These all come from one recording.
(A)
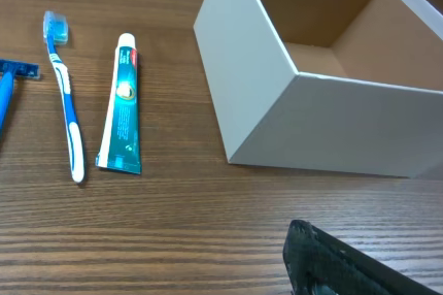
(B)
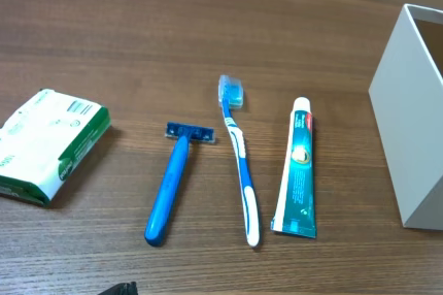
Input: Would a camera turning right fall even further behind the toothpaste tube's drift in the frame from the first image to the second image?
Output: no
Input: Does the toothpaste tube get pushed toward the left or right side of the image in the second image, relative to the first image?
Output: right
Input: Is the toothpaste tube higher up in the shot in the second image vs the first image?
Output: no
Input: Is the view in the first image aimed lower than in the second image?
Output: yes
